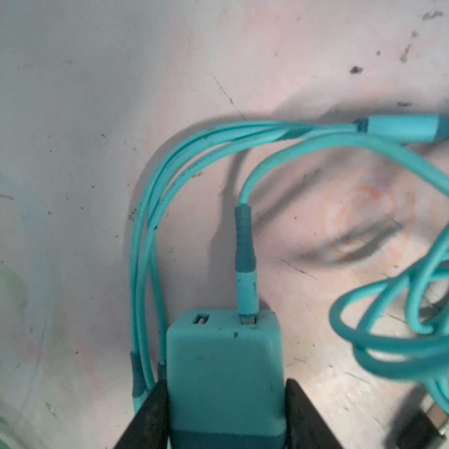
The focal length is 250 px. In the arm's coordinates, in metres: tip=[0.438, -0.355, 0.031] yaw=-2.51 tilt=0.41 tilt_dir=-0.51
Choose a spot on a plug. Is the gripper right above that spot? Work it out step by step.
Plug: at (223, 361)
Going straight down, the gripper lands at: (222, 391)
Error right in the picture ~ 0.003 m
Error up in the picture ~ 0.019 m
Picture right, in the arm's axes = (cos(yaw), sin(yaw)) = (cos(-2.51), sin(-2.51)) = (-0.807, -0.590)
Picture up, in the arm's axes = (-sin(yaw), cos(yaw)) = (0.590, -0.807)
Move = error right * picture right + error up * picture up = 0.003 * (-0.807, -0.590) + 0.019 * (0.590, -0.807) = (0.009, -0.017) m
Target = tip + move = (0.438, -0.355) + (0.009, -0.017) = (0.447, -0.372) m
Distance to move = sqrt(0.009**2 + (-0.017)**2) = 0.019 m
Lined up (within 0.02 m)? 0.019 < 0.02, so yes
